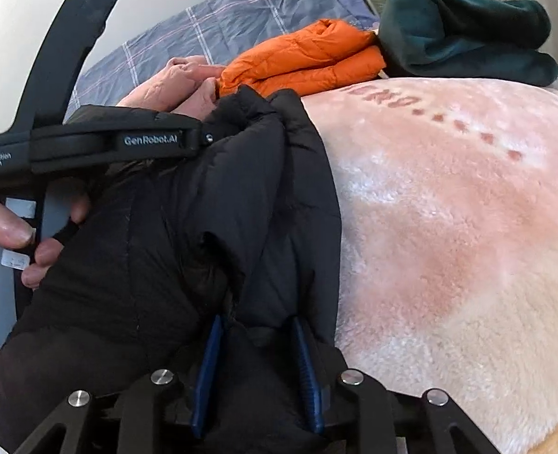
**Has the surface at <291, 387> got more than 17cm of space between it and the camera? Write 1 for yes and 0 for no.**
0

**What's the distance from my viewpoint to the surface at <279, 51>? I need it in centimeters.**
The depth is 30.2cm.

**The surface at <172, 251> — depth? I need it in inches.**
It's 4.4in away.

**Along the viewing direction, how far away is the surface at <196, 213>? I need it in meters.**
It's roughly 0.112m from the lens.

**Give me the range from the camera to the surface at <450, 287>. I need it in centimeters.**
Looks like 9.9cm.

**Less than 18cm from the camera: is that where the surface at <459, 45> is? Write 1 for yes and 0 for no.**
0

